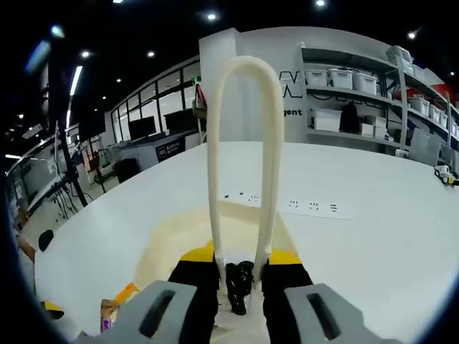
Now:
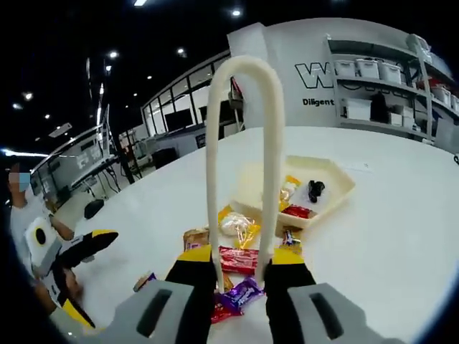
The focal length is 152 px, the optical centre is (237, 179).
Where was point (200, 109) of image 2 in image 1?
[165, 116]
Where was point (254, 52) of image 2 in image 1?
[224, 59]
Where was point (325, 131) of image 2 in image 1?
[286, 149]
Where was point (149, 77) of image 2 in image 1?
[118, 80]
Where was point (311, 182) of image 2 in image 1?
[234, 262]
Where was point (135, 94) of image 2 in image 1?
[104, 98]
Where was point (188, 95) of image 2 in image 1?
[155, 101]
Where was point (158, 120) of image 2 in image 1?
[125, 126]
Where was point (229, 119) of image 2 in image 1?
[191, 128]
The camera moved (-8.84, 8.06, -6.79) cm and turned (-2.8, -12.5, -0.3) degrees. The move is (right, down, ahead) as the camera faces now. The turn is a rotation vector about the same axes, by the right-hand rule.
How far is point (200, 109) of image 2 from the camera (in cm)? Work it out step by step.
In image 1: (165, 116)
Lens distortion: too large to triangulate
Depth by eye: about 346.3 cm
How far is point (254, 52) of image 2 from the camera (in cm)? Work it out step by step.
In image 1: (224, 59)
Lens distortion: too large to triangulate
Depth by eye: about 182.1 cm
